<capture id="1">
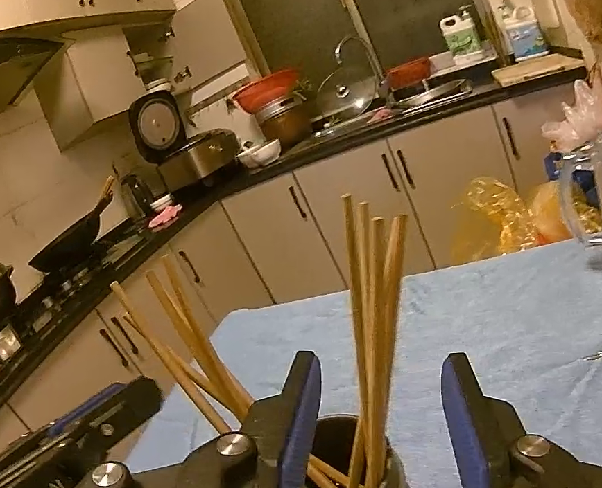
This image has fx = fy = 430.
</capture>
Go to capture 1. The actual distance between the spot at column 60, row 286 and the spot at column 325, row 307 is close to 98.0 centimetres.
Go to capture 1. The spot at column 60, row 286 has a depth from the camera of 116.5 centimetres.
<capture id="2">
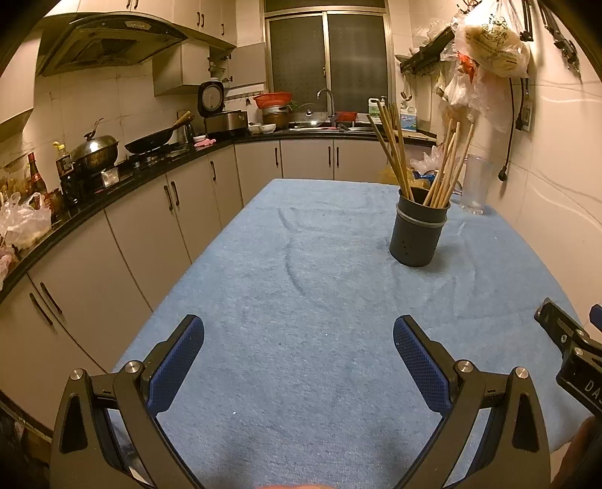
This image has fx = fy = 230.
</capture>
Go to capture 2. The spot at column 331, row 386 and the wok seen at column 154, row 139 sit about 139.1 centimetres from each other.
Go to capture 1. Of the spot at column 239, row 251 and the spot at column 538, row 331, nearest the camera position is the spot at column 538, row 331.
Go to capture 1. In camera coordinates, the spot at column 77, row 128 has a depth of 154.7 centimetres.
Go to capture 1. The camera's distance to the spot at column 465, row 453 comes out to 8.1 centimetres.
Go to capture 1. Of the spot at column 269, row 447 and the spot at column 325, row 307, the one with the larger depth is the spot at column 325, row 307.
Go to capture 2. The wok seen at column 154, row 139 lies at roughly 101.0 centimetres from the camera.
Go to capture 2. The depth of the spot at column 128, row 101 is 97.0 centimetres.
